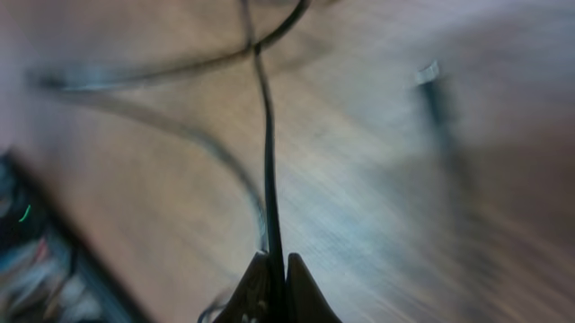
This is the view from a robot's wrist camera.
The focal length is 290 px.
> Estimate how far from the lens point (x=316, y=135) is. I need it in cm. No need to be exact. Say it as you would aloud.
nineteen centimetres
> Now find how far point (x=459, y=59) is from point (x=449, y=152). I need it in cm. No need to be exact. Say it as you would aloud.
five centimetres
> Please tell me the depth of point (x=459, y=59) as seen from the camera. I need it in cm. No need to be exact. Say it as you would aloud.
fourteen centimetres
